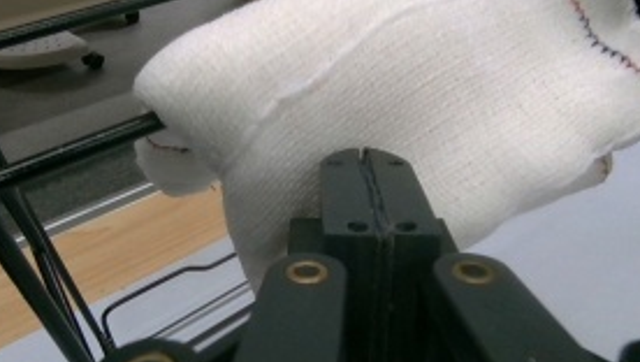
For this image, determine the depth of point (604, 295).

around 15.1 in

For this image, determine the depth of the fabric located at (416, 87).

around 3.9 in

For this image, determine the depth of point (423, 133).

around 3.9 in

